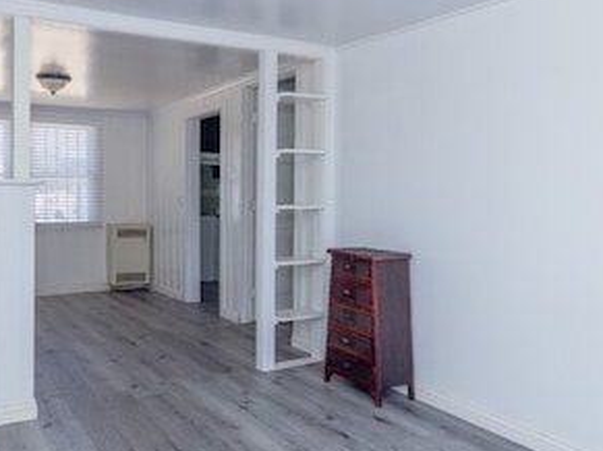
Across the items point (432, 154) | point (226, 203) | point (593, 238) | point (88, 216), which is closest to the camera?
point (593, 238)

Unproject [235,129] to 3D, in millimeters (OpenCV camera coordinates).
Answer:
(-628, -878, 5137)

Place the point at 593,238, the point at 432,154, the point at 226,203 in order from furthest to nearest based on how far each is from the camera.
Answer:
the point at 226,203
the point at 432,154
the point at 593,238

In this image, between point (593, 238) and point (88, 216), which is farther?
point (88, 216)

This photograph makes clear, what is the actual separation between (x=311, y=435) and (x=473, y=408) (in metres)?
0.90

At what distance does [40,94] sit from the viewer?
5.42 m

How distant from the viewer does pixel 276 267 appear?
4093 mm

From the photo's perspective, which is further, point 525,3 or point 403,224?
point 403,224

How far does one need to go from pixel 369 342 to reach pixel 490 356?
627 millimetres

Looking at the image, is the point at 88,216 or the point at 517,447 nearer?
the point at 517,447

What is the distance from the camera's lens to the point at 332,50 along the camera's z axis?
402 cm

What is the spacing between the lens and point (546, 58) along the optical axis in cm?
281

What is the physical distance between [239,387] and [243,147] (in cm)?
228

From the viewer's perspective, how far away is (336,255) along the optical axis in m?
3.55

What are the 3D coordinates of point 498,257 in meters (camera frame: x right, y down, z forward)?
(0.98, 0.16, 3.06)

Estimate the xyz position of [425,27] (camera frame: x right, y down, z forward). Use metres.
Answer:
(0.69, -1.15, 3.38)

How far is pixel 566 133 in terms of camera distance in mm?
2745

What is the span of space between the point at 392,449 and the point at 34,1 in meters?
2.86

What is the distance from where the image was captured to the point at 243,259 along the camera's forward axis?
518 centimetres

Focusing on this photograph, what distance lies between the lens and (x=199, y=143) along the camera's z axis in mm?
6028

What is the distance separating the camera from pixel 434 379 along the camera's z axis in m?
3.41

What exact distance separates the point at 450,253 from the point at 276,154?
4.20 ft

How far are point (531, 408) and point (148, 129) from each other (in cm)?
524
